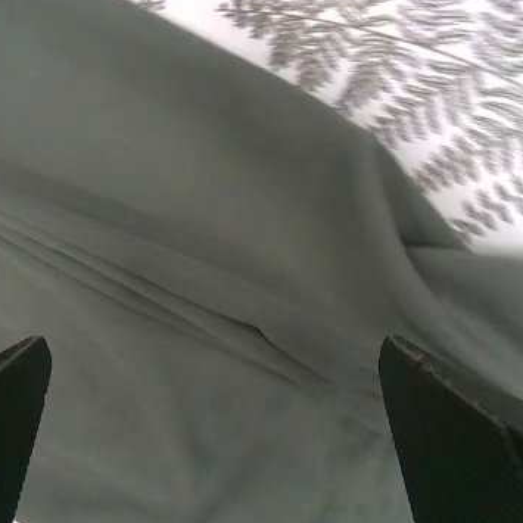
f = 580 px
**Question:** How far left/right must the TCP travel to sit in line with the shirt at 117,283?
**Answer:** Left 3.6 centimeters

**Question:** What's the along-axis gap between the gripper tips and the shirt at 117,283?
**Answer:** 5.3 centimeters

